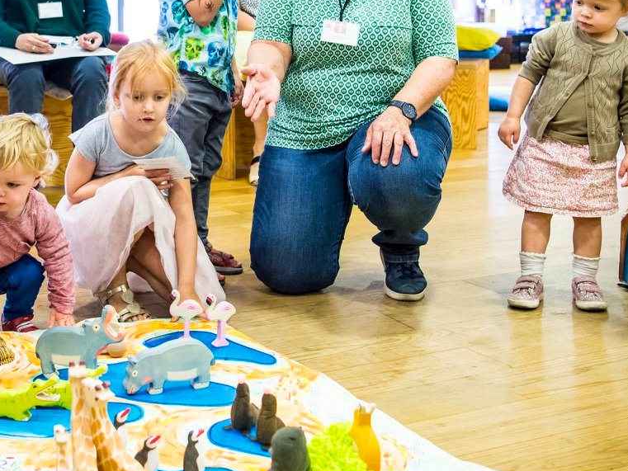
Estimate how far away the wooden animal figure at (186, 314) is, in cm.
220.3
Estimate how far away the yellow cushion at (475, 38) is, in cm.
528.1
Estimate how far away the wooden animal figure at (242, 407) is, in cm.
176.6
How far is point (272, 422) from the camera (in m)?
1.696
